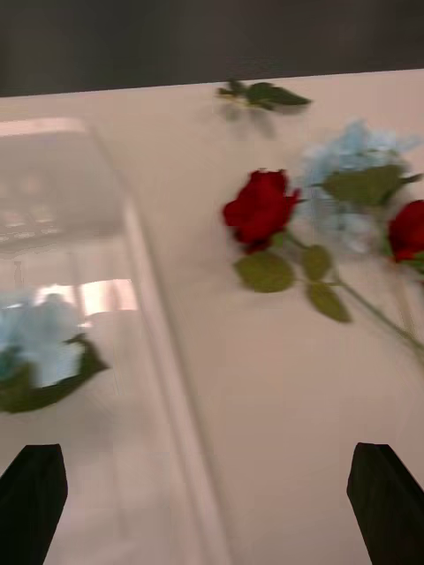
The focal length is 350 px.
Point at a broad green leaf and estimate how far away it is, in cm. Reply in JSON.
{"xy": [261, 271], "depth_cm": 36.6}
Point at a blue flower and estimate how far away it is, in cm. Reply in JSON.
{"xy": [43, 336], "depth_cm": 30.6}
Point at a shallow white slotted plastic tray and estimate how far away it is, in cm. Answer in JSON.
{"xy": [136, 468], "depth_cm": 28.1}
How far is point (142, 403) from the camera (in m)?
0.302
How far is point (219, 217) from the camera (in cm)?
40.1
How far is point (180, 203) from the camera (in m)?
0.400
